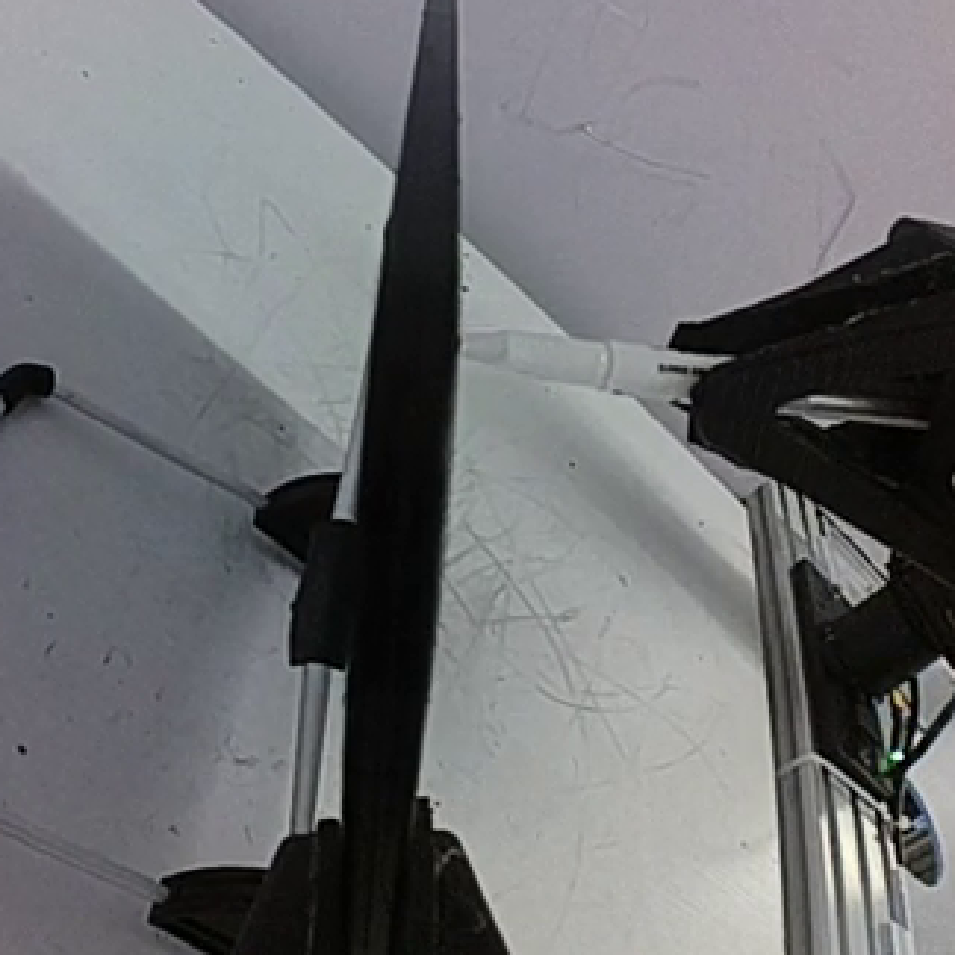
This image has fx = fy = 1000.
alignment offset from the gripper axis to the board at (411, 346) ... Right by 0.002 m; up by 0.057 m.
